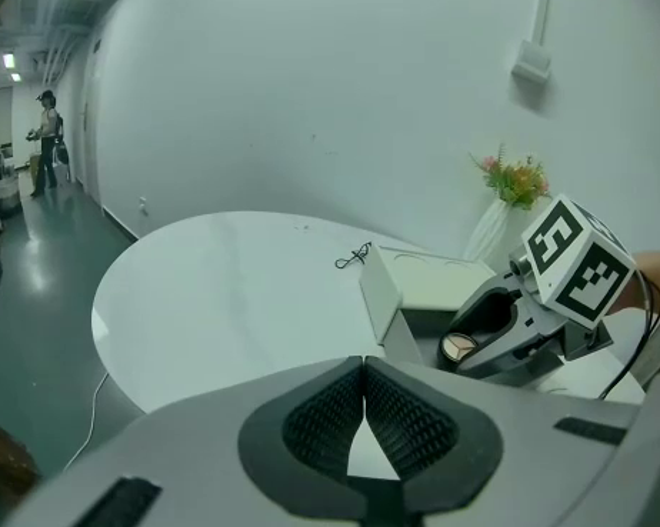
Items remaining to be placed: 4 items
- Estimate how far from the lens the compact at pixel (457, 344) is. (in millimetres) Just the number.
= 225
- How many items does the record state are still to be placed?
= The record states that 4 items are still to be placed.
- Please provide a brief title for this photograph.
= Grippers at Work Indoors
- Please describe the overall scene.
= A white table with a rounded edge stands against a pale wall, with a box and a white vase of flowers towards its right side. A gripper bearing a marker cube reaches in from the right, while another gripper occupies the foreground. To the left, a person stands in a corridor with a dark green floor.
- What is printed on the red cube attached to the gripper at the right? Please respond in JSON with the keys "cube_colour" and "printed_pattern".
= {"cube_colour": "white, not red", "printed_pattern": "black and white square fiducial markers"}
